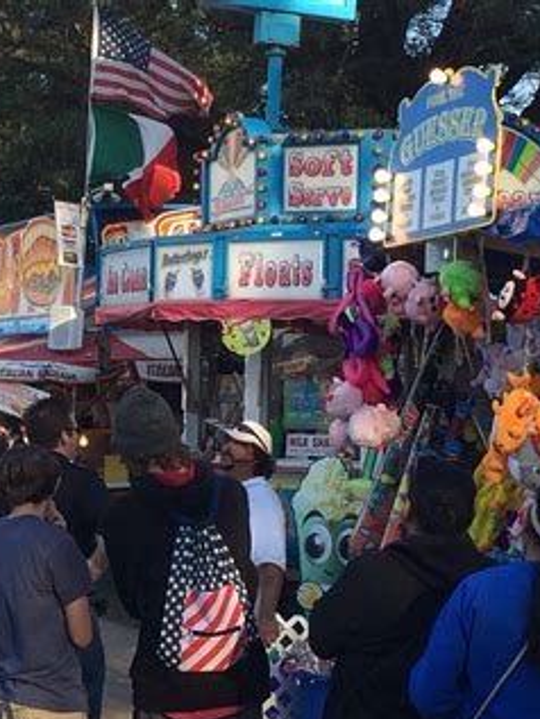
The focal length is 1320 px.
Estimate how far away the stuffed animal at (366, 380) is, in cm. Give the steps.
Endpoints: (343, 380), (387, 380)
Real size ≈ 26.5 cm
Size in pixels = 387 - 343 = 44 px
Distance = focal length × real size / size in pixels = 1320 × 26.5 / 44 = 795.0 cm
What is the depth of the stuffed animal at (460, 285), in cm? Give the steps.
Endpoints: (461, 259), (461, 309)
Real size ≈ 25.5 cm
Size in pixels = 309 - 259 = 50 px
Distance = focal length × real size / size in pixels = 1320 × 25.5 / 50 = 673.2 cm
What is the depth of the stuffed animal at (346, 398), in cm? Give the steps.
Endpoints: (343, 380), (343, 419)
Real size ≈ 23.3 cm
Size in pixels = 419 - 380 = 39 px
Distance = focal length × real size / size in pixels = 1320 × 23.3 / 39 = 788.6 cm
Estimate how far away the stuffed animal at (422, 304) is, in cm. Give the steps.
Endpoints: (422, 277), (422, 325)
Real size ≈ 26.5 cm
Size in pixels = 325 - 277 = 48 px
Distance = focal length × real size / size in pixels = 1320 × 26.5 / 48 = 728.8 cm
